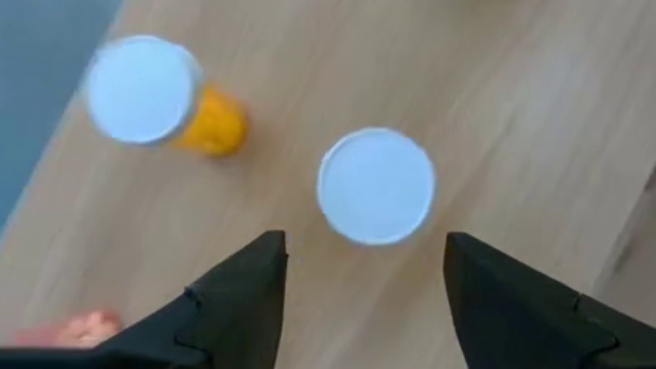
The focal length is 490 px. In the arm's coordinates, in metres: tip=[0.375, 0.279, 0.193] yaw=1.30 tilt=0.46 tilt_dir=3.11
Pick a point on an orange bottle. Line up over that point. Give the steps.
Orange bottle: at (374, 185)
Spot straight below the gripper: (375, 255)
Offset right in the image ≈ 0.001 m
Offset up in the image ≈ 0.016 m
Image right, in the arm's axes = (cos(yaw), sin(yaw)) = (cos(1.30), sin(1.30)) = (0.267, 0.964)
Image up, in the arm's axes = (-sin(yaw), cos(yaw)) = (-0.964, 0.267)
Move = offset right × image right + offset up × image up = 0.001 × (0.267, 0.964) + 0.016 × (-0.964, 0.267) = (-0.015, 0.005) m
Target = tip + move = (0.375, 0.279) + (-0.015, 0.005) = (0.360, 0.284) m
Distance to move = √((-0.015)² + 0.005²) = 0.016 m
Lined up to begin with (within 0.02 m)? 0.016 < 0.02, so yes
